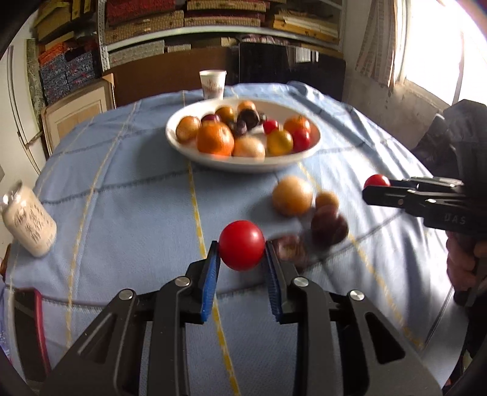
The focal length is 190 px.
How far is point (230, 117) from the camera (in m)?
0.313
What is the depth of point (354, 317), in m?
0.051
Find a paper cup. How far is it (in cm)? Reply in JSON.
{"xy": [212, 83], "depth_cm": 41.5}
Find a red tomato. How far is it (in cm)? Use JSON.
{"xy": [241, 245], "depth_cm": 10.4}
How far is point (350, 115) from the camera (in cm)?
44.5
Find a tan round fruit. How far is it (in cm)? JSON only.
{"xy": [292, 196], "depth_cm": 18.6}
